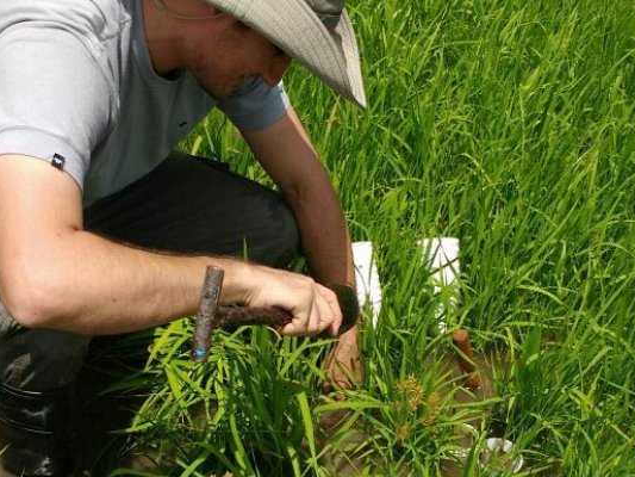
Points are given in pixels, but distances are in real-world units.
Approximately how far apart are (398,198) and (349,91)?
77cm

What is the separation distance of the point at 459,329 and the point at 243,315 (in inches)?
33.5

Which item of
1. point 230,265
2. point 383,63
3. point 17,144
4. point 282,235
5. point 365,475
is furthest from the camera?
point 383,63

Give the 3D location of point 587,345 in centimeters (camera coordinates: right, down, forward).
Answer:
(64, 25, 232)

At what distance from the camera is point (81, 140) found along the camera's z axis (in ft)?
5.03

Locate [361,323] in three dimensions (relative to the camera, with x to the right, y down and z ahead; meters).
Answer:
(0.11, 0.21, 2.38)

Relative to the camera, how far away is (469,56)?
319 cm

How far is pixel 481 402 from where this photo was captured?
2.22 meters

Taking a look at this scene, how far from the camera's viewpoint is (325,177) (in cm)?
234

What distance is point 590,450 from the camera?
2.11 meters

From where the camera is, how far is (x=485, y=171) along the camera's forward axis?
8.96 ft

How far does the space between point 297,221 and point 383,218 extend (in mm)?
257

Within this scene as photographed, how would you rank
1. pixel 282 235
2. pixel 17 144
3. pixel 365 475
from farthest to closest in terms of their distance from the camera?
pixel 282 235, pixel 365 475, pixel 17 144

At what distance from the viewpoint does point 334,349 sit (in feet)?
7.58

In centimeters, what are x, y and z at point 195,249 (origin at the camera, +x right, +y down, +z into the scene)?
(-30, 3, 240)

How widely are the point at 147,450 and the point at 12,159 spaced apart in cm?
96

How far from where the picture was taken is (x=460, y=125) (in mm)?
2907

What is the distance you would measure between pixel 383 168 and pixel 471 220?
286 mm

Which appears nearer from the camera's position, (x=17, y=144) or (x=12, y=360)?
(x=17, y=144)

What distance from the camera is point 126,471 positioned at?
6.59 feet

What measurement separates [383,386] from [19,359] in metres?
0.81

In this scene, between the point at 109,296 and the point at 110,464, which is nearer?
the point at 109,296

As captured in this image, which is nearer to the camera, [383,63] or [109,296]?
[109,296]
